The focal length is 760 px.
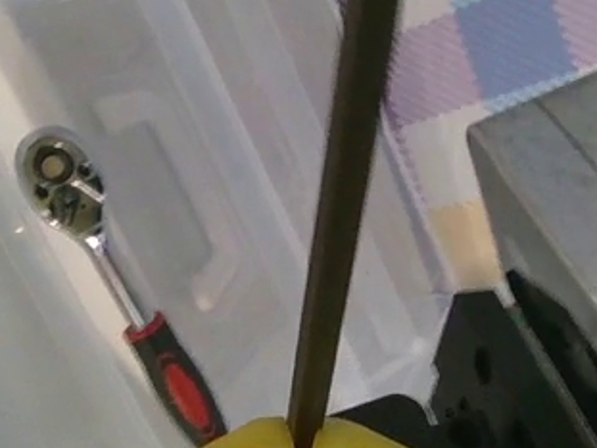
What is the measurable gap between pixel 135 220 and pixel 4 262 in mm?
86

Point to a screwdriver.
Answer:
[356,102]

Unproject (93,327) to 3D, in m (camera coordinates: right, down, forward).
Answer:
(-0.103, 0.052, 0.381)

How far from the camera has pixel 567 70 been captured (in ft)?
2.170

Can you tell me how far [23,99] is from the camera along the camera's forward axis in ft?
1.007

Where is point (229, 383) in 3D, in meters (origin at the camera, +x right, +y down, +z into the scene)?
(-0.041, 0.094, 0.454)

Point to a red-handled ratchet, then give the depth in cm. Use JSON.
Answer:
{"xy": [106, 273], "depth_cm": 28.7}

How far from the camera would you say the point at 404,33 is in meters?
0.726

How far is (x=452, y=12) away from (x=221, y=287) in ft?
1.252

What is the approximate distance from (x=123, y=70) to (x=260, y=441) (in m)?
0.381

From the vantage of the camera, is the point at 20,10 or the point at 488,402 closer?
the point at 488,402

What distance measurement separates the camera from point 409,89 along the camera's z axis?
0.738 m

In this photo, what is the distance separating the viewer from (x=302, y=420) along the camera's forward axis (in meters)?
0.089

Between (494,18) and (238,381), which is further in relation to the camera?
(494,18)

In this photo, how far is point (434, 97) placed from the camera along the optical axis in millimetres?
728

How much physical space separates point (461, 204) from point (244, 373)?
357mm

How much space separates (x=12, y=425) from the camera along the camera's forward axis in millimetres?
335

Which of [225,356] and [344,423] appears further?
[225,356]

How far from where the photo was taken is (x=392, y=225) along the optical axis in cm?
66.5
